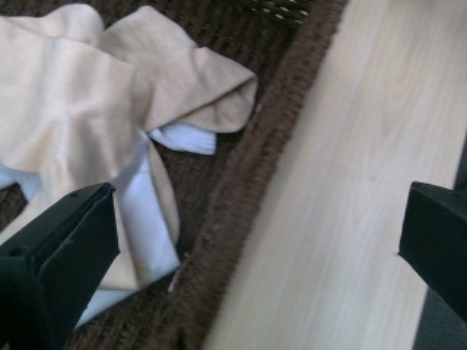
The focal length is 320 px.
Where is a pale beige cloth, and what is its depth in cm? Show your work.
Position in the image: (91, 83)
Edge pixels: (37, 18), (120, 175)
Size in the image = √((120 - 37)² + (175 - 18)²) = 178 px
Physical size ≈ 11.0 cm
Depth = focal length · physical size / size in the image = 320 · 11.0 / 178 = 19.8 cm
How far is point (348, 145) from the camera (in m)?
0.262
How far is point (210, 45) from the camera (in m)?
0.256
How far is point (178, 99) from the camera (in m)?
0.221
